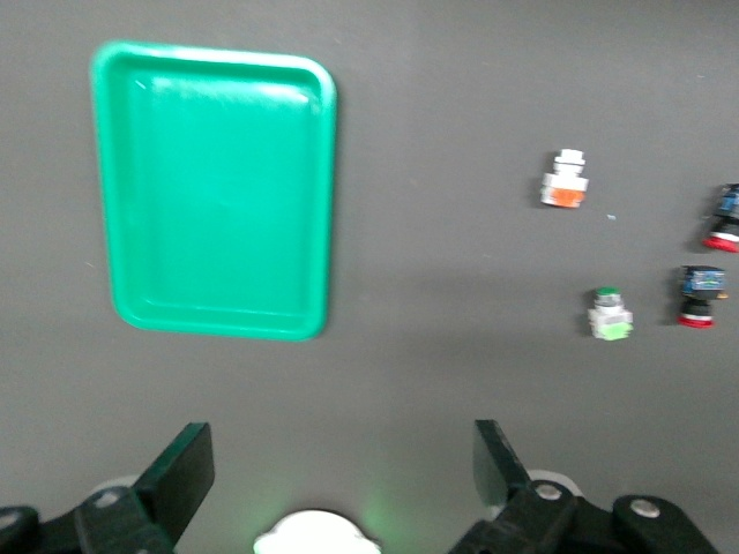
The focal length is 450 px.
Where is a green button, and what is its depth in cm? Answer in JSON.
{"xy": [609, 315], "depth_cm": 55.7}
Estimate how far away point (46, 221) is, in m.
0.556
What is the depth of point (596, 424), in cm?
63.2
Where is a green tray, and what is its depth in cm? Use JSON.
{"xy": [215, 196], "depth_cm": 54.4}
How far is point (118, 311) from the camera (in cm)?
55.9
